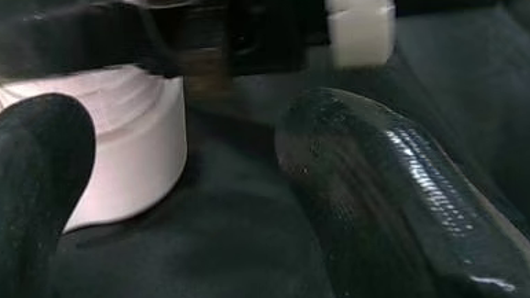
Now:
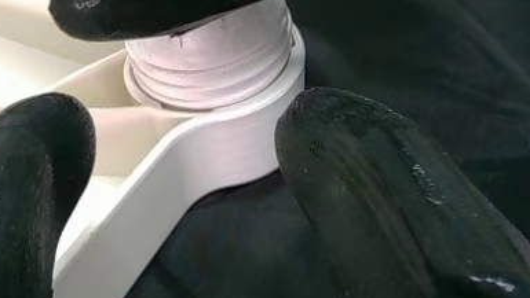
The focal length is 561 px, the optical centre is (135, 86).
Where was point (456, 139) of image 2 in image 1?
hidden
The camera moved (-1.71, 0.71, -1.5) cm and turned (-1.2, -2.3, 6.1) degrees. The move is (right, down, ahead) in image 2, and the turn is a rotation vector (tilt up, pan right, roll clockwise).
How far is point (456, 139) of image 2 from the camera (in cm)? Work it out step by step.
In image 1: hidden, so can't triangulate
Estimated depth ≈ 19.2 cm
